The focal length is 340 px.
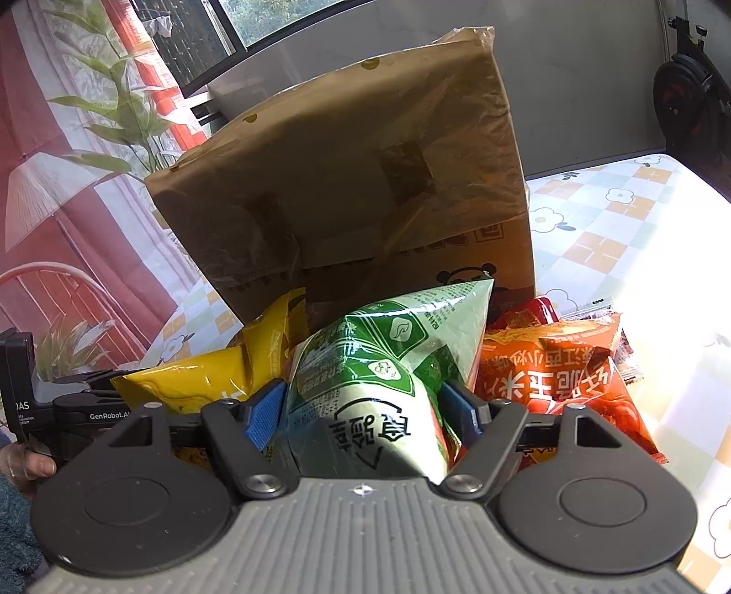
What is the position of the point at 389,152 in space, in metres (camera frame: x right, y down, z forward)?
(0.016, -0.092, 0.196)

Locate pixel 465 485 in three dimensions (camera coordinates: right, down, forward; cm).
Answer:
(1.9, 3.4, 5.6)

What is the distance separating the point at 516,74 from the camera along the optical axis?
110.5 centimetres

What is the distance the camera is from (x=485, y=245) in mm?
232

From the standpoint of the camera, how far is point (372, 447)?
0.090m

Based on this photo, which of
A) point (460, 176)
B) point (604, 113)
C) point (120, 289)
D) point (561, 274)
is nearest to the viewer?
point (460, 176)

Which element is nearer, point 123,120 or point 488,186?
point 488,186

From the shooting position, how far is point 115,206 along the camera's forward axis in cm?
51.9

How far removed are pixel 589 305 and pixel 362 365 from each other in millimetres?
241

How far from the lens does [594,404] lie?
0.475 ft

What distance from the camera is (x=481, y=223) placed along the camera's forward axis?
22.0cm

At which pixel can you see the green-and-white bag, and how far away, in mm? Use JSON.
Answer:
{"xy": [379, 379], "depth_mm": 102}

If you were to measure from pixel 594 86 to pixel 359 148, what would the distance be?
161.7cm

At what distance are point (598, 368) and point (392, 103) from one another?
0.627 feet

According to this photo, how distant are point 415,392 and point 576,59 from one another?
5.506 feet

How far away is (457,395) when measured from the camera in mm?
111

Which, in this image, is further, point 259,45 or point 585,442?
point 259,45

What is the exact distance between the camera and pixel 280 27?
1.142 meters
